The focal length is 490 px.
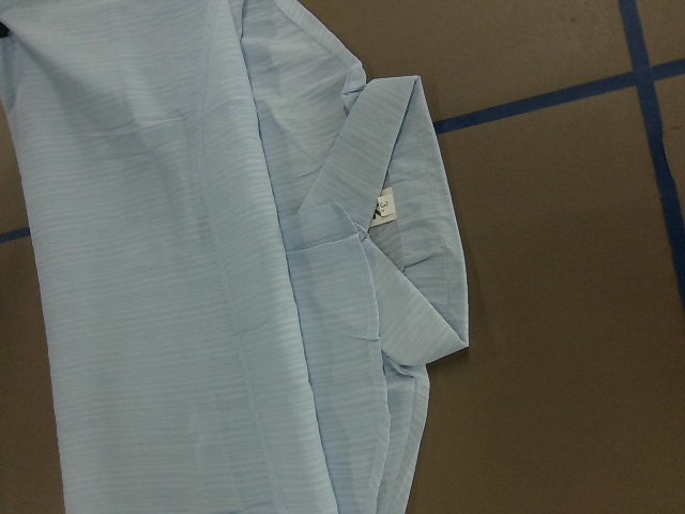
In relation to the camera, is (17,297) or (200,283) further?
(17,297)

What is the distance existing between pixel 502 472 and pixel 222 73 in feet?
1.270

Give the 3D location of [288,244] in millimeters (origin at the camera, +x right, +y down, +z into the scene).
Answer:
(-45, -9, 401)

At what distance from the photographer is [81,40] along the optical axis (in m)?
0.467

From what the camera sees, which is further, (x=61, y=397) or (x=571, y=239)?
(x=61, y=397)

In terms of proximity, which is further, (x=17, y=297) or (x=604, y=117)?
(x=17, y=297)

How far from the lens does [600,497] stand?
0.301 m

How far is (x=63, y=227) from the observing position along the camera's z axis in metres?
0.461

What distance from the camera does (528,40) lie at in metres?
0.349

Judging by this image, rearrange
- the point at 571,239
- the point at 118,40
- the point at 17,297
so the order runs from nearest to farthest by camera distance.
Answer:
the point at 571,239, the point at 118,40, the point at 17,297

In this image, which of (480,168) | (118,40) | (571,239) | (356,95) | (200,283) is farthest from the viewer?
(118,40)

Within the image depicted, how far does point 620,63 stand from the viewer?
1.069ft

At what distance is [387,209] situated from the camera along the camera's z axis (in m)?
0.373

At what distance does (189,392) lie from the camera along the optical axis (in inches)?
16.36

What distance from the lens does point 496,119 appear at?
1.151 ft

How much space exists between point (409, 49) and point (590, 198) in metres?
0.174

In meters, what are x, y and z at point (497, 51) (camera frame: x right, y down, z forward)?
(0.110, -0.146, 0.356)

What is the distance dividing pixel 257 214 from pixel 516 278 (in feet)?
0.689

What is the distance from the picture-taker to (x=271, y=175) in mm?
413

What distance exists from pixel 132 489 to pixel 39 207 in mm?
272

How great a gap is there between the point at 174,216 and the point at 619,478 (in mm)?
388

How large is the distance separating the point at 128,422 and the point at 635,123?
453 mm

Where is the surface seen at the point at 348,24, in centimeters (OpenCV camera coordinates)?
(0.4, -18.9, 40.5)
